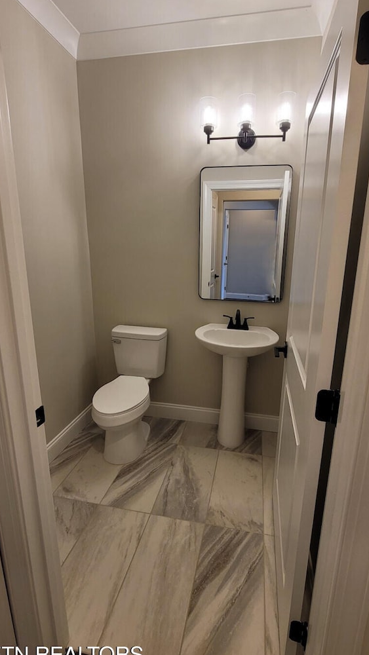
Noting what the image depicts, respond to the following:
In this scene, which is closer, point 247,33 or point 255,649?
point 255,649

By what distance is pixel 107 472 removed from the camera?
6.50 ft

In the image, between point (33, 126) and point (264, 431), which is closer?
point (33, 126)

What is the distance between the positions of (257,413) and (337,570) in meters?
1.60

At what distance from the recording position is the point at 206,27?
69.7 inches

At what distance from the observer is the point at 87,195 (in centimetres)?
221

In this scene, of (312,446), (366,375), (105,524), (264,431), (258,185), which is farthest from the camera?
(264,431)

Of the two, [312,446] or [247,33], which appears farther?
[247,33]

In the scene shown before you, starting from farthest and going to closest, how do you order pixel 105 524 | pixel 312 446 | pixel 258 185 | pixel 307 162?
pixel 258 185 > pixel 105 524 > pixel 307 162 > pixel 312 446

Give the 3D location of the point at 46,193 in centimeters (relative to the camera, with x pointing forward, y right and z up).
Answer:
(184, -81, 80)

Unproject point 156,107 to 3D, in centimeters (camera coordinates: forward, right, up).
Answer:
(196, -18, 142)

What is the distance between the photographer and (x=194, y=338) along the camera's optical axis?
232 cm

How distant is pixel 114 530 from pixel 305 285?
4.85 ft

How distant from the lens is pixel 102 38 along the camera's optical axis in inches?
74.9

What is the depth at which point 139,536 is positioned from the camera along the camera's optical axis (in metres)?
1.56

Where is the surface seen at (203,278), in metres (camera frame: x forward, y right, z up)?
(2.17, 0.14, 0.35)

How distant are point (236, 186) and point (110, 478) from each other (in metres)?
1.98

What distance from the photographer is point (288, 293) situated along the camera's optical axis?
6.74 feet

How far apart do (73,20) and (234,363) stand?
7.51 ft

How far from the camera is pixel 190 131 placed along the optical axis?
6.41 feet

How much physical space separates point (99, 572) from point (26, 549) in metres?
0.62

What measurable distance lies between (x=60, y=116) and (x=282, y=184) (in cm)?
144

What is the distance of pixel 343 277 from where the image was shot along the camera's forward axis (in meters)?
0.71
